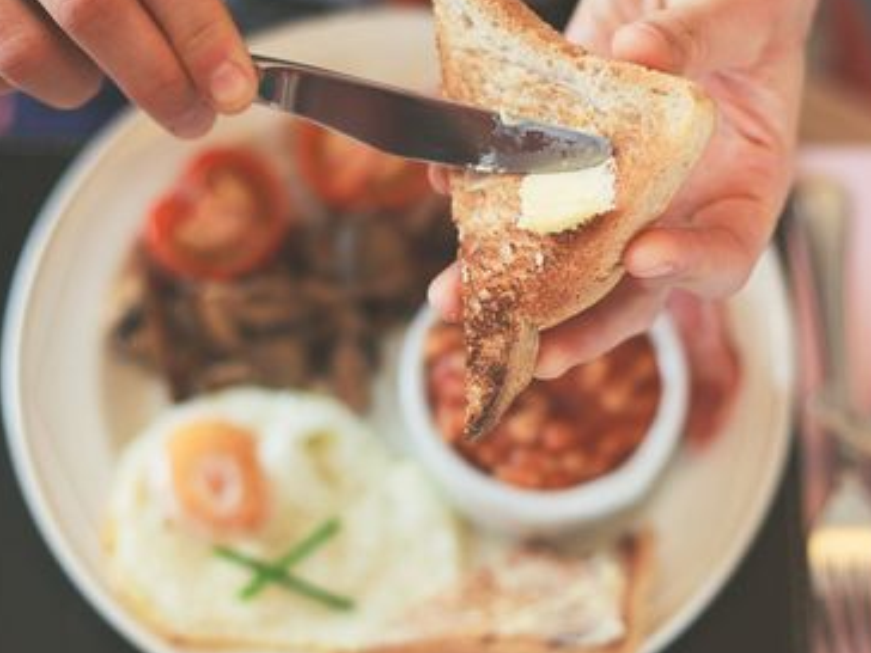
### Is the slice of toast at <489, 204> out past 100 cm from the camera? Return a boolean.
false

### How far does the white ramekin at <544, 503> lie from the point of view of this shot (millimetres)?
approximately 653 mm

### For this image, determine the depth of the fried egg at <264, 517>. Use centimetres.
approximately 66.8 cm

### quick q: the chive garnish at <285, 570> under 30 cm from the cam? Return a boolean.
false

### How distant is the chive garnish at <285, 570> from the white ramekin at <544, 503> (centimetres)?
approximately 8.9 cm

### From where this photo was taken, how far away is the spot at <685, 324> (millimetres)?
approximately 691 mm

